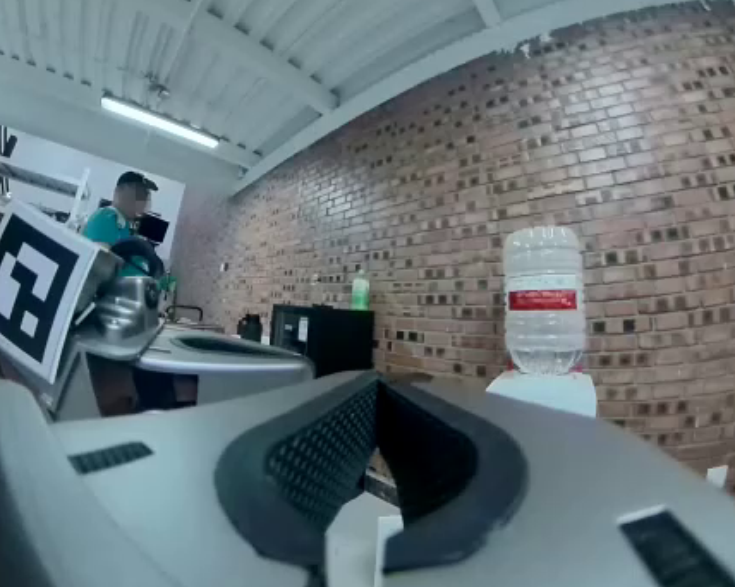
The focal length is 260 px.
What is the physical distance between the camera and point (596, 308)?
75.3 cm

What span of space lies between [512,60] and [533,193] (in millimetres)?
789

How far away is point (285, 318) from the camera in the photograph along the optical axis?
125.8 cm

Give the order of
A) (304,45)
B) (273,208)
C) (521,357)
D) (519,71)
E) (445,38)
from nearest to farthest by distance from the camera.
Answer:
(521,357) → (519,71) → (445,38) → (304,45) → (273,208)

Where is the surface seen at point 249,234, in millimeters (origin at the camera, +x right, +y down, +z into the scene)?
(-1298, -617, 2662)

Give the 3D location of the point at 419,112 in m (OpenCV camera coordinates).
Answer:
(0.312, -1.068, 1.284)

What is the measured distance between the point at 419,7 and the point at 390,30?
0.878 ft

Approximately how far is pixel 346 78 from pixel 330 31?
45.6cm

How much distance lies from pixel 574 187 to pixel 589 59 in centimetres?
69.2

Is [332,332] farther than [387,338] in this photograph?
No

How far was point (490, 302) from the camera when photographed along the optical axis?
102.4 centimetres

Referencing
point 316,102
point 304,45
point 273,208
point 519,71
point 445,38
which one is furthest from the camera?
point 273,208

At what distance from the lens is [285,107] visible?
2.083 metres

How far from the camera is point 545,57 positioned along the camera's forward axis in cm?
78.3

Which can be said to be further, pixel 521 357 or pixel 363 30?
pixel 363 30

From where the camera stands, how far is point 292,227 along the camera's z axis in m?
2.075

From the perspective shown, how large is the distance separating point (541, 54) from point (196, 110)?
3.138 metres

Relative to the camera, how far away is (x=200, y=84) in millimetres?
1708

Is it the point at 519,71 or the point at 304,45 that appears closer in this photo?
the point at 519,71

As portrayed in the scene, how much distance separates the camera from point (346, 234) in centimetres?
162.6

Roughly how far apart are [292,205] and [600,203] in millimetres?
2116

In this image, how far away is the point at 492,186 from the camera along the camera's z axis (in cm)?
101.6

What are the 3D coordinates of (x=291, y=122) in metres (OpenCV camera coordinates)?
(-0.837, -1.777, 2.312)
